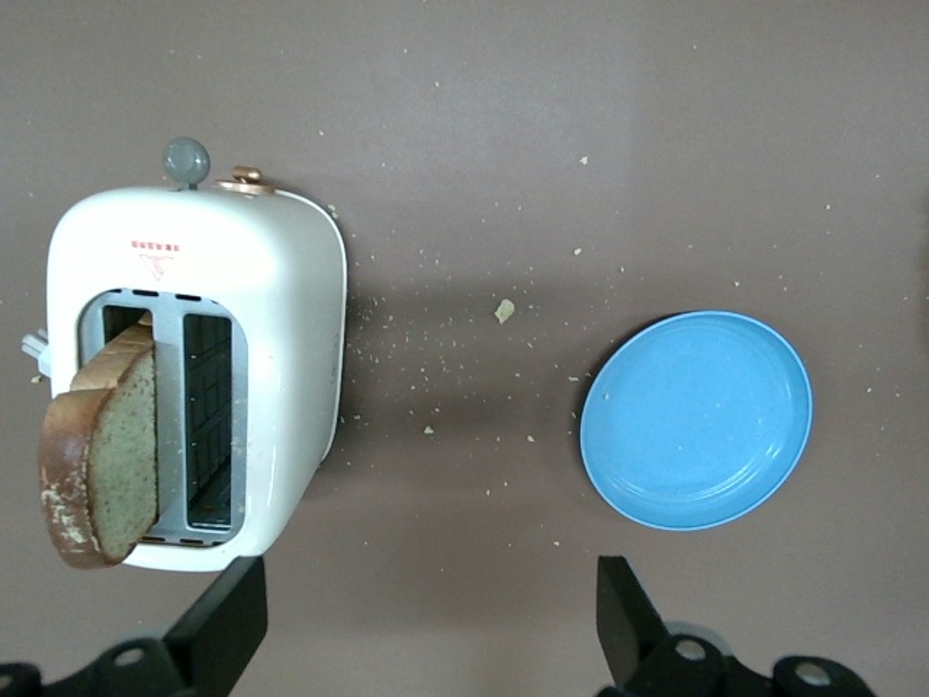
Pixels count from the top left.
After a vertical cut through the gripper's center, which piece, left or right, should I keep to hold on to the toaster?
Left.
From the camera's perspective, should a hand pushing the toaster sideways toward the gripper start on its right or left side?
Left.
